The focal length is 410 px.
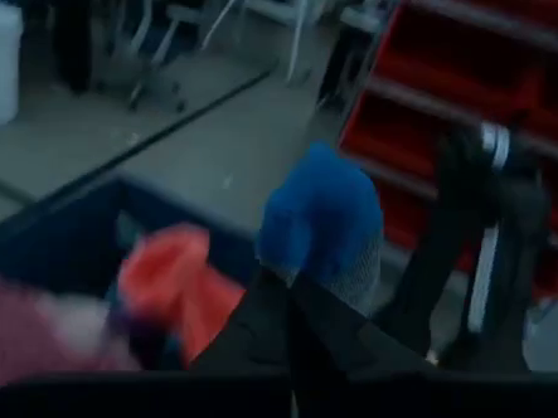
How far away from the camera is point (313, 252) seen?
0.363ft

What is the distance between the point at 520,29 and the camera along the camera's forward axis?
145.8 centimetres

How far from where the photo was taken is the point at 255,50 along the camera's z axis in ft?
14.70

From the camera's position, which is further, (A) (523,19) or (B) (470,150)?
(A) (523,19)

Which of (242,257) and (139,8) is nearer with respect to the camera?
(242,257)

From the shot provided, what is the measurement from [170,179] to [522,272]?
219.9cm

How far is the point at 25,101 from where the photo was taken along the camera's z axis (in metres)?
2.61

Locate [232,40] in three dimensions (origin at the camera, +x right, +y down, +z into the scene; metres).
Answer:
(-0.522, -1.854, 4.506)

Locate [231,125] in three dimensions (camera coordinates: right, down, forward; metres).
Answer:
(-0.383, -0.659, 3.216)

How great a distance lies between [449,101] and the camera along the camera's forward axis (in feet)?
5.34

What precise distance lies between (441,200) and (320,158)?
0.41 metres

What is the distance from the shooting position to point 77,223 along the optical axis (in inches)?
15.58

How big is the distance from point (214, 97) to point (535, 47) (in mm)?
2463

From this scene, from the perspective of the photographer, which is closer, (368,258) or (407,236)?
(368,258)

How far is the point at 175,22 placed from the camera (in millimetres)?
2925

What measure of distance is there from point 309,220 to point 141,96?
327.2 cm

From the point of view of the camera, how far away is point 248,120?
3381 millimetres

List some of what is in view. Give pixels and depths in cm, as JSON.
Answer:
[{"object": "bright blue cloth", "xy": [323, 220], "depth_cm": 10.9}, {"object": "dark grey garment", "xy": [357, 280], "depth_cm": 12.0}]
